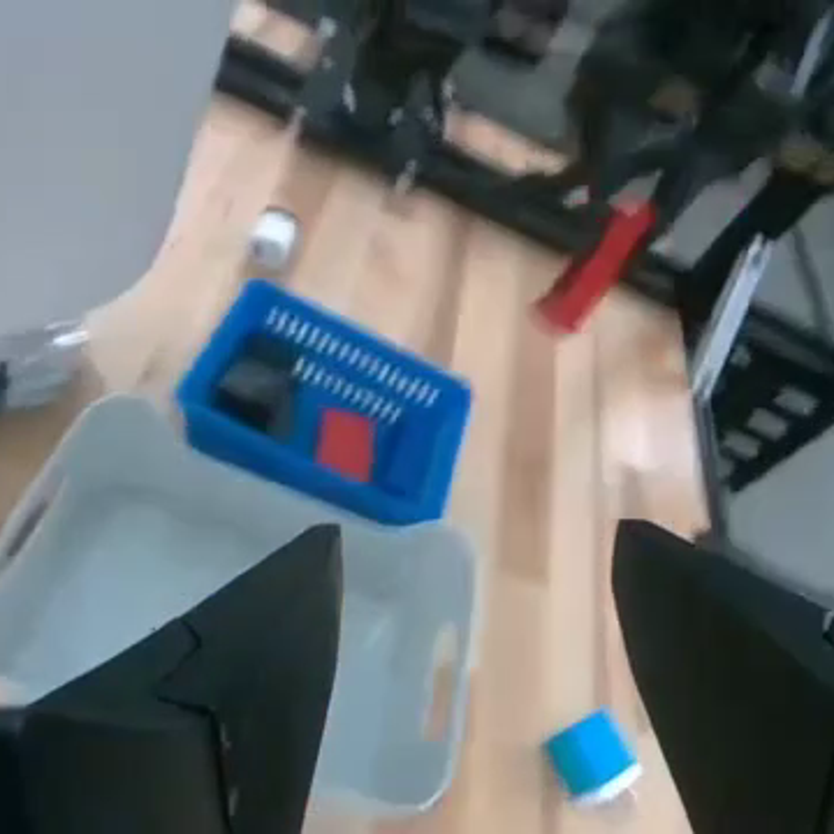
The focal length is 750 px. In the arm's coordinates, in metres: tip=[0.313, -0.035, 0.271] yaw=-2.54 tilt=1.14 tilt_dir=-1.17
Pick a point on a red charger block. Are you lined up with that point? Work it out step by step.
Red charger block: at (346, 432)
Spot straight below the gripper: below the picture
Error right in the picture: about 0.048 m
Error up in the picture: about 0.254 m
Picture right, in the arm's axes = (cos(yaw), sin(yaw)) = (cos(-2.54), sin(-2.54)) = (-0.824, -0.566)
Picture up, in the arm's axes = (-sin(yaw), cos(yaw)) = (0.566, -0.824)
Move = error right * picture right + error up * picture up = 0.048 * (-0.824, -0.566) + 0.254 * (0.566, -0.824) = (0.104, -0.236) m
New position = tip + move = (0.313, -0.035) + (0.104, -0.236) = (0.417, -0.271) m
Distance to move = sqrt(0.104^2 + (-0.236)^2) = 0.258 m
Lined up (within 0.02 m)? 0.258 >= 0.02, so no
